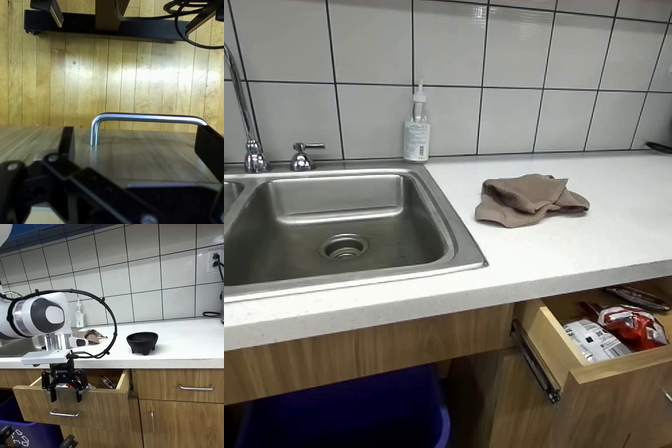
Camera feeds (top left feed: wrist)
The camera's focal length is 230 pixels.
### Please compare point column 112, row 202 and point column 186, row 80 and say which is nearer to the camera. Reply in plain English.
Should be point column 112, row 202.

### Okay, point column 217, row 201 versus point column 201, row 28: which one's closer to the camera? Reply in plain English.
Point column 217, row 201.

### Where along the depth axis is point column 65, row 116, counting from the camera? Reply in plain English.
It's roughly 36.3 inches from the lens.

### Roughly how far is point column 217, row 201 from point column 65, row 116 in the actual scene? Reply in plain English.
They're about 34.3 inches apart.

